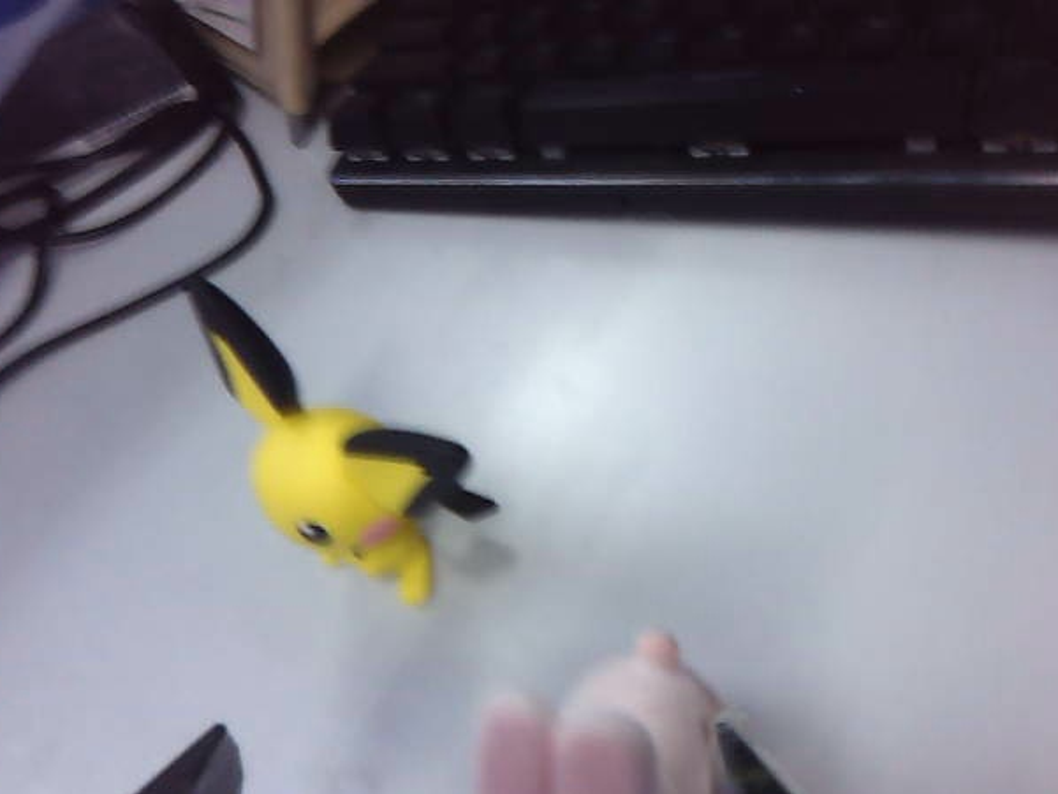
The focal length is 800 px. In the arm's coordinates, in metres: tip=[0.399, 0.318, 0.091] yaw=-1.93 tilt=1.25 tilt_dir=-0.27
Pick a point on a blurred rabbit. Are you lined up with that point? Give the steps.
Blurred rabbit: pixel (617, 759)
Going straight down, the gripper lands at: (472, 731)
Offset right in the picture ≈ 0.018 m
Offset up in the picture ≈ -0.004 m
Picture right, in the arm's axes = (cos(yaw), sin(yaw)) = (cos(-1.93), sin(-1.93)) = (-0.352, -0.936)
Picture up, in the arm's axes = (-sin(yaw), cos(yaw)) = (0.936, -0.352)
Move = offset right × picture right + offset up × picture up = 0.018 × (-0.352, -0.936) + (-0.004) × (0.936, -0.352) = (-0.010, -0.015) m
Goal = tip + move = (0.399, 0.318) + (-0.010, -0.015) = (0.389, 0.303) m
Distance to move = √((-0.010)² + (-0.015)²) = 0.018 m
Lined up (within 0.02 m)? 0.018 < 0.02, so yes
